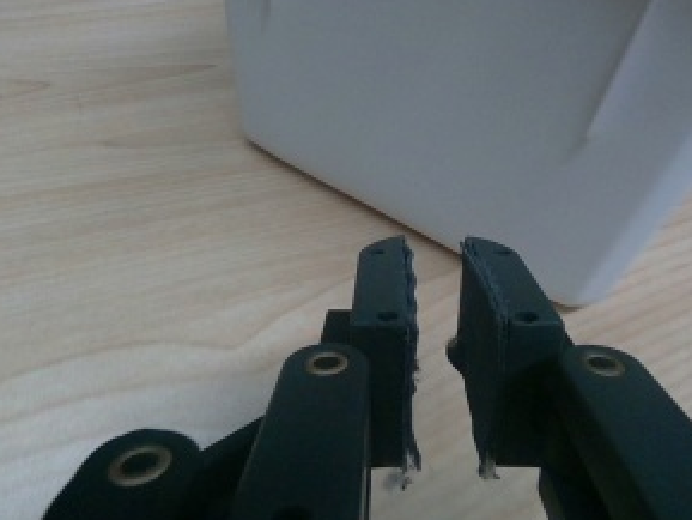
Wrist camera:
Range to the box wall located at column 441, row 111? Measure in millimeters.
154

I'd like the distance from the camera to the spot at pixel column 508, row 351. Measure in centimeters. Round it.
8

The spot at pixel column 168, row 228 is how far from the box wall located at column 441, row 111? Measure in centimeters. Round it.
10

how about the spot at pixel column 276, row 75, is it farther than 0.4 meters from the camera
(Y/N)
N

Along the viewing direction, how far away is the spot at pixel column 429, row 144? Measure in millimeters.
164

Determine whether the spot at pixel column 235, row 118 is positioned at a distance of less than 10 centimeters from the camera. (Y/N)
N

